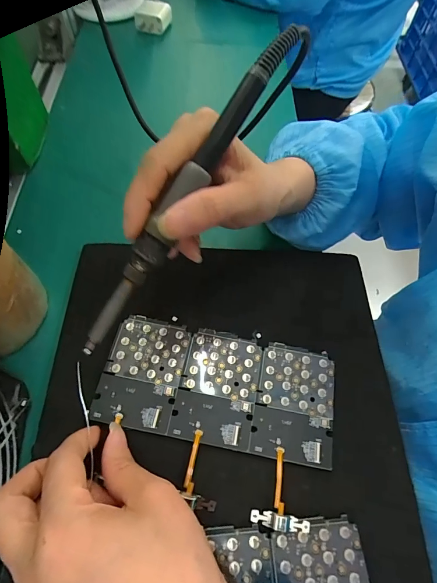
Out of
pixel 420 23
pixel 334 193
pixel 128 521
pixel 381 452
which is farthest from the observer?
pixel 420 23

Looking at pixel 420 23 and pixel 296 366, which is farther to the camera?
pixel 420 23

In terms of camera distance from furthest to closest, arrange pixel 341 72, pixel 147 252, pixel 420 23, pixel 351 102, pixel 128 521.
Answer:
pixel 420 23 → pixel 351 102 → pixel 341 72 → pixel 147 252 → pixel 128 521

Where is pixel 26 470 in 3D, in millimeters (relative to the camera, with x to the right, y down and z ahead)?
(-106, 99, 185)

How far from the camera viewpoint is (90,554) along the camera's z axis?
0.137 meters

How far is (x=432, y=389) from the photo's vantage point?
226 mm

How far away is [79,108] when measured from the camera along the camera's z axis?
0.407 metres

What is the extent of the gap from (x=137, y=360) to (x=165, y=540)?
0.392 ft

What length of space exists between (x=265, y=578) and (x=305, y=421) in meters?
0.091

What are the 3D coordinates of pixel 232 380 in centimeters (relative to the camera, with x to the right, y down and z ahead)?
(1.0, 6.5, 24.4)

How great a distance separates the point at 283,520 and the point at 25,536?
13.9 cm

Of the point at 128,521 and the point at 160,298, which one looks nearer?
the point at 128,521

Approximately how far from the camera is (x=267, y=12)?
546 mm

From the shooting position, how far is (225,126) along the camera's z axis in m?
0.182

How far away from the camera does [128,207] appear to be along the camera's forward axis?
0.591 ft

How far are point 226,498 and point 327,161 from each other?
254 millimetres

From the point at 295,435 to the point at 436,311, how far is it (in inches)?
5.07

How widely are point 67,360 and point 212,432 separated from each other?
0.412 feet

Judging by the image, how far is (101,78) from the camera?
44.1cm

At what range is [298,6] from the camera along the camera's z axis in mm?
534

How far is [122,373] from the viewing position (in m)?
0.243

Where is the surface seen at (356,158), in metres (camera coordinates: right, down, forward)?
(0.109, -0.105, 0.263)

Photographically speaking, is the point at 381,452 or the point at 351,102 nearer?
the point at 381,452
